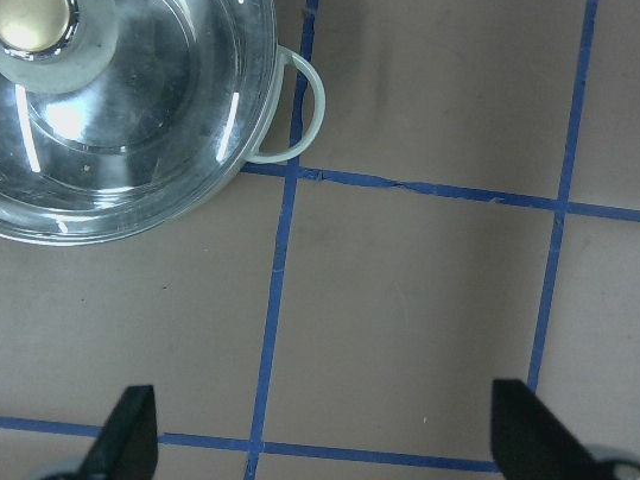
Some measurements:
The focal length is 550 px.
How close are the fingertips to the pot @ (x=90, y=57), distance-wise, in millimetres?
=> 206mm
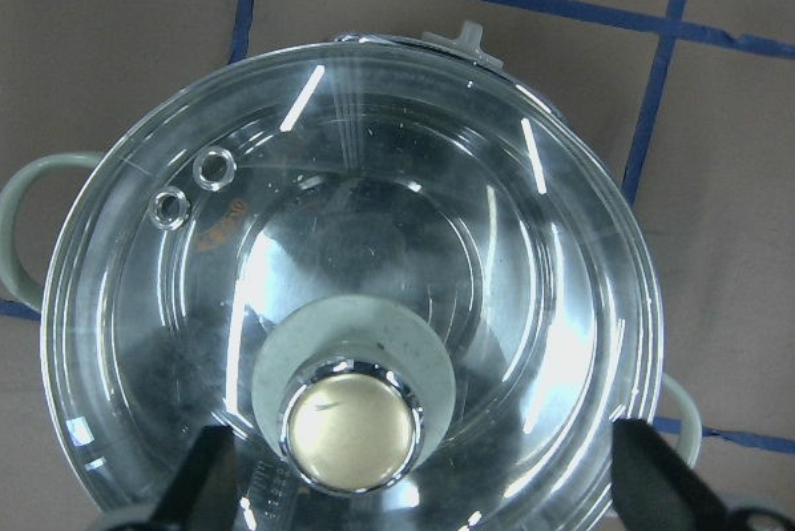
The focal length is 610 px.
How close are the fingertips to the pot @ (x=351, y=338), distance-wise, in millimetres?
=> 47mm
